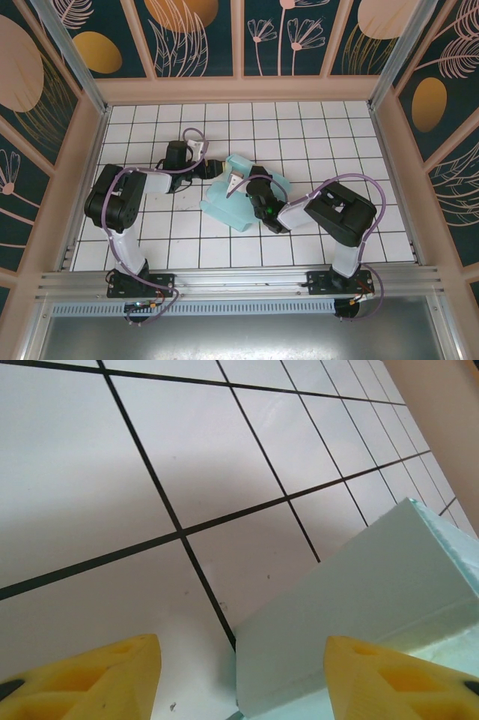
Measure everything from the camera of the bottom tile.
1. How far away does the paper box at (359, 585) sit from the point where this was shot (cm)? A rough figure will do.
around 10 centimeters
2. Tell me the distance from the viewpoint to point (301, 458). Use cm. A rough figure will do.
around 26 centimeters
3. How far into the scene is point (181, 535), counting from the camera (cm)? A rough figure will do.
around 16 centimeters
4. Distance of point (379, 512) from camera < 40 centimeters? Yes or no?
yes
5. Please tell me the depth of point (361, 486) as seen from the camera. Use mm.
around 312 millimeters
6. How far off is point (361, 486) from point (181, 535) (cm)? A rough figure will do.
around 23 centimeters
